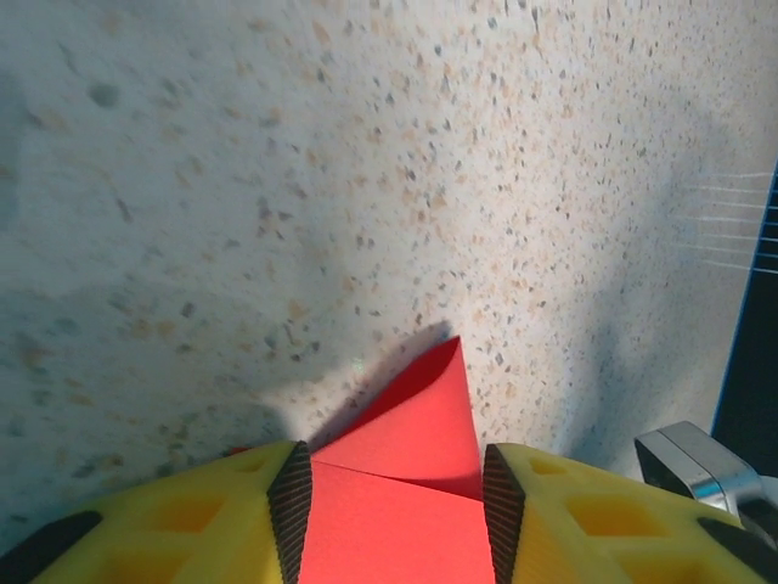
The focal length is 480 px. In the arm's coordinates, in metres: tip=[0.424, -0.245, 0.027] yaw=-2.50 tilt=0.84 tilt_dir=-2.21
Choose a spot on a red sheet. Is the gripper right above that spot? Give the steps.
Red sheet: pixel (409, 444)
Where the gripper would land: (348, 438)
Offset right in the picture ≈ 0.018 m
Offset up in the picture ≈ -0.009 m
Picture right, in the arm's axes = (cos(yaw), sin(yaw)) = (cos(-2.50), sin(-2.50)) = (-0.801, -0.598)
Picture up, in the arm's axes = (-sin(yaw), cos(yaw)) = (0.598, -0.801)
Move = offset right * picture right + offset up * picture up = 0.018 * (-0.801, -0.598) + (-0.009) * (0.598, -0.801) = (-0.020, -0.004) m
New position = tip + move = (0.424, -0.245) + (-0.020, -0.004) = (0.404, -0.249) m
Distance to move = sqrt((-0.020)^2 + (-0.004)^2) = 0.02040 m
Lined up (within 0.02 m)? 0.02040 >= 0.02, so no
